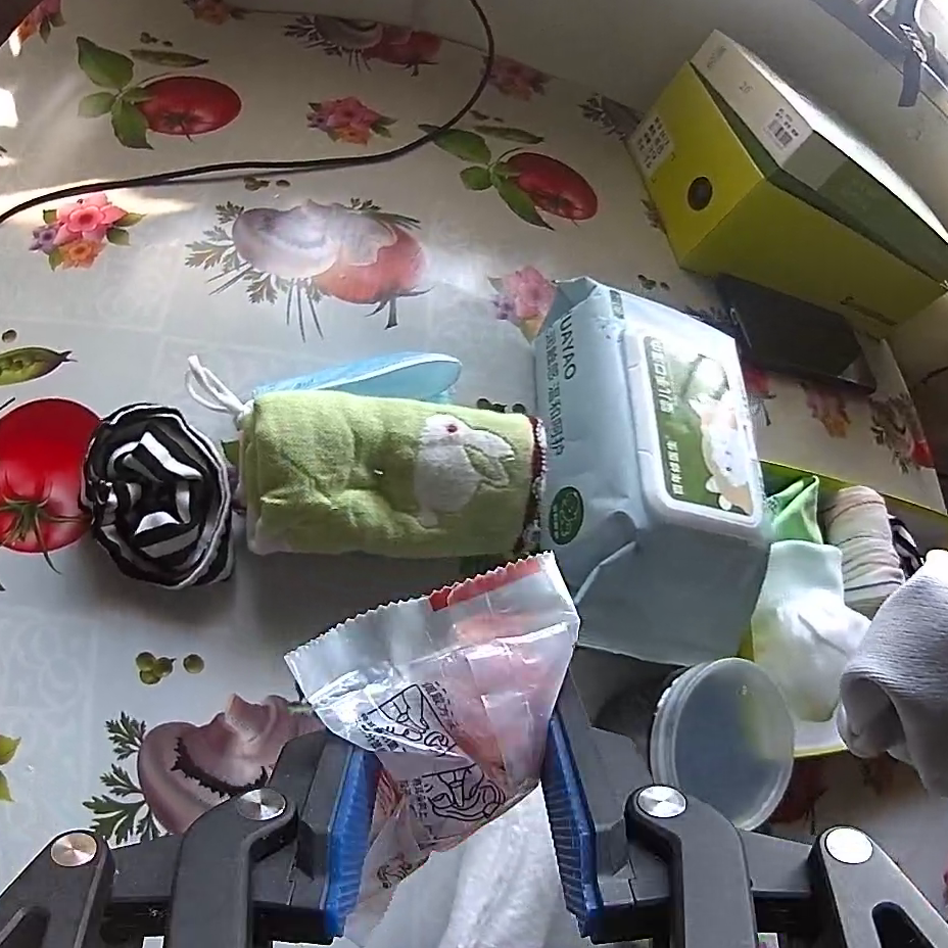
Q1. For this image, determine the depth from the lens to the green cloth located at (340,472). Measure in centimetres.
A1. 21.5cm

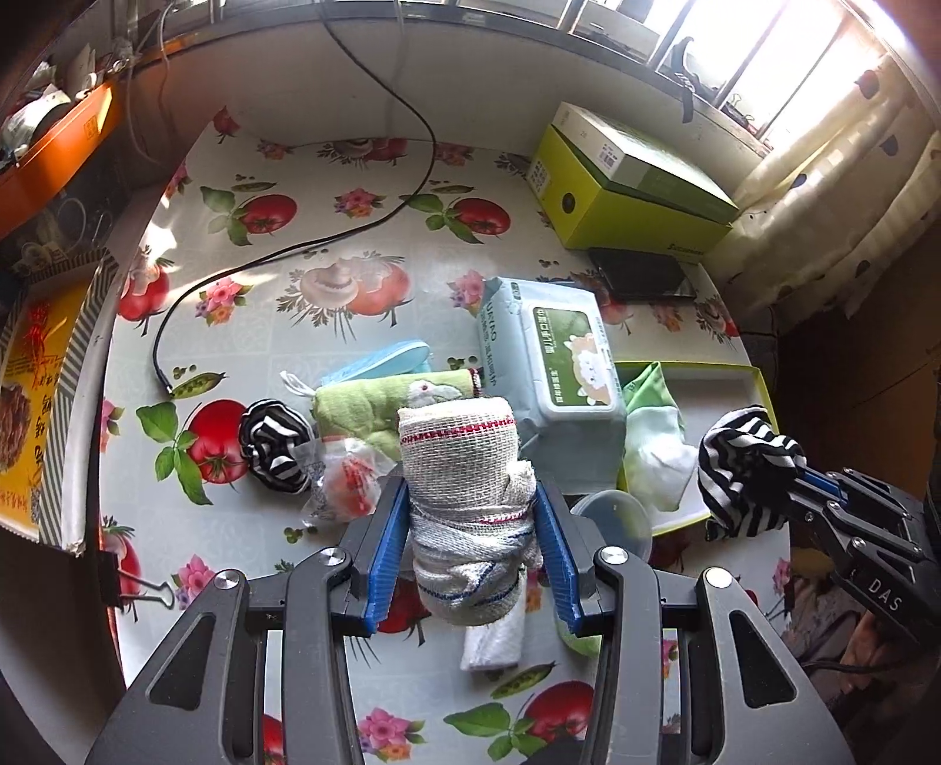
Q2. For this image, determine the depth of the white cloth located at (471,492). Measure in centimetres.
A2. 10.4cm

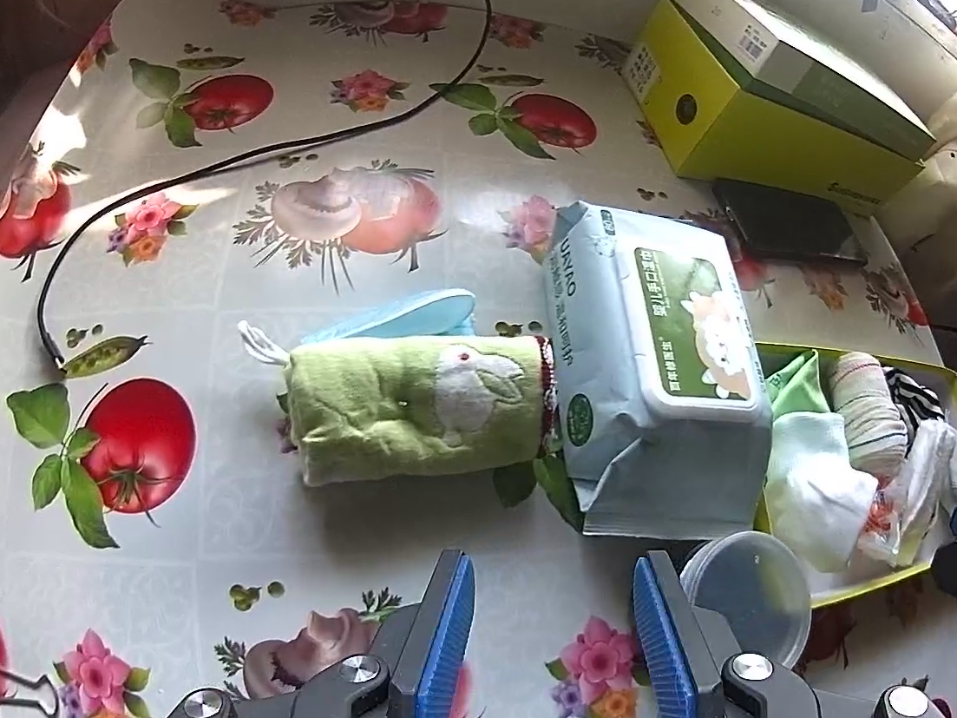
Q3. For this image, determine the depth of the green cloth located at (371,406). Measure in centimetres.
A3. 20.3cm

